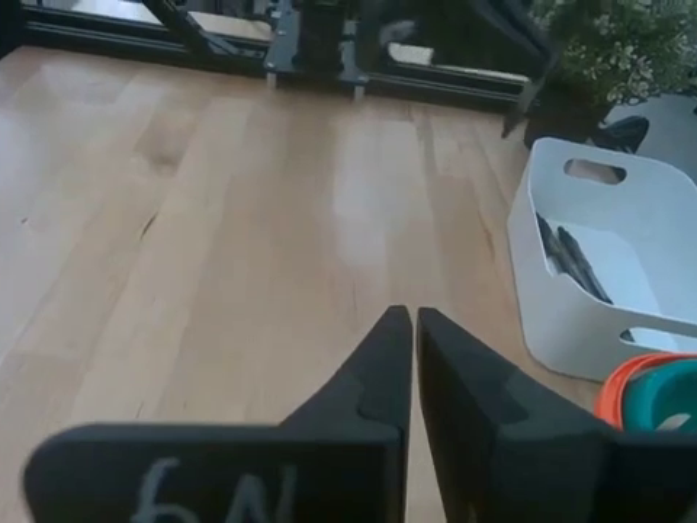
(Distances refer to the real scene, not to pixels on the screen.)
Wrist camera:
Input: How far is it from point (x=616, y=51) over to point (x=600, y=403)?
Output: 13.2 in.
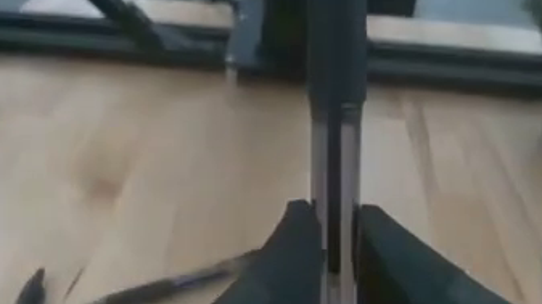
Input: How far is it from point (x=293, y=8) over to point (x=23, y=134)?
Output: 10.7 in.
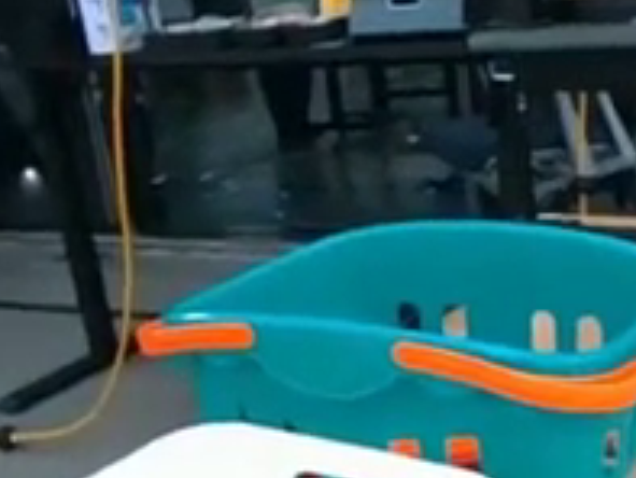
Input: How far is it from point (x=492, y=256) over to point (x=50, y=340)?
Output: 114.0 in.
